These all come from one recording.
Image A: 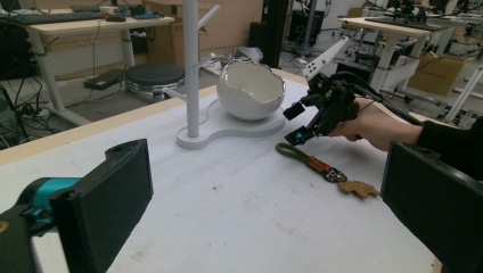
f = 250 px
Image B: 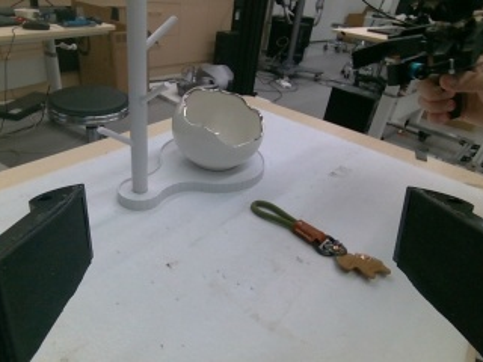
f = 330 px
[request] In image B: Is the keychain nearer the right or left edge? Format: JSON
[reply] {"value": "right"}
